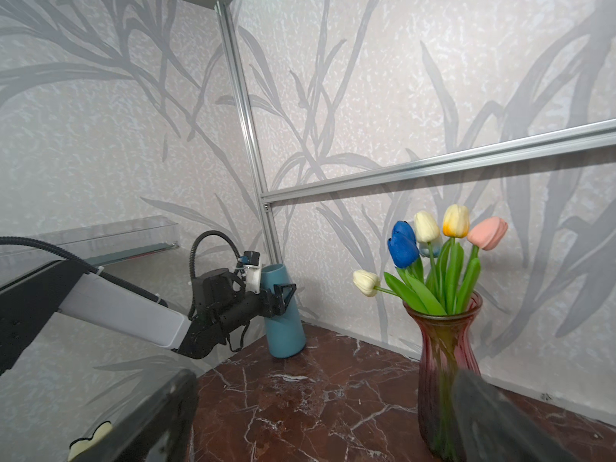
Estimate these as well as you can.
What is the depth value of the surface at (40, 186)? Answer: The surface at (40, 186) sits about 56.6 cm away.
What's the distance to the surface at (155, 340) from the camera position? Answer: Close to 43.0 cm.
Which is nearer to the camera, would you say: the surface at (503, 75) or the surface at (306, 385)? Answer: It's the surface at (503, 75).
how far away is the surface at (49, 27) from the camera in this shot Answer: Maybe 57.7 cm.
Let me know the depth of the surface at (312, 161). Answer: The surface at (312, 161) sits about 71.2 cm away.
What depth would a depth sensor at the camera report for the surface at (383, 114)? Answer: 54.0 cm, roughly.
